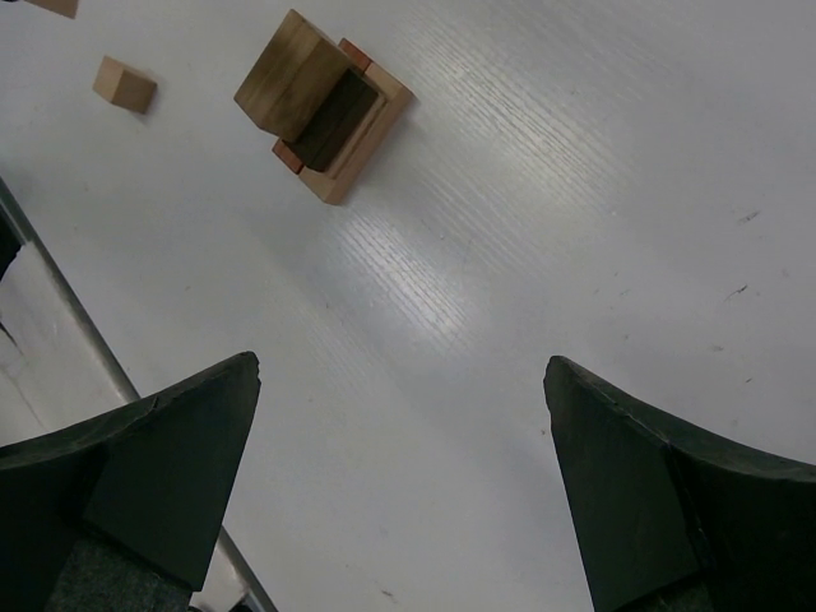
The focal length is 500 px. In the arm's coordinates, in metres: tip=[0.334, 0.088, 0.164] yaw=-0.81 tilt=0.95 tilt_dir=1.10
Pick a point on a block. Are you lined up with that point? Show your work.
Block: at (123, 86)
Going straight down, the gripper lands at: (524, 336)
Offset right in the image: about -0.317 m
Offset up in the image: about 0.192 m
Image right, in the arm's axes = (cos(yaw), sin(yaw)) = (cos(-0.81), sin(-0.81)) = (0.689, -0.724)
Image up, in the arm's axes = (-sin(yaw), cos(yaw)) = (0.724, 0.689)
Move = offset right * image right + offset up * image up = -0.317 * (0.689, -0.724) + 0.192 * (0.724, 0.689) = (-0.079, 0.362) m
Target = tip + move = (0.334, 0.088) + (-0.079, 0.362) = (0.255, 0.450) m
Length of the move = sqrt((-0.079)^2 + 0.362^2) = 0.371 m
Lined up (within 0.02 m)? 0.371 >= 0.02, so no
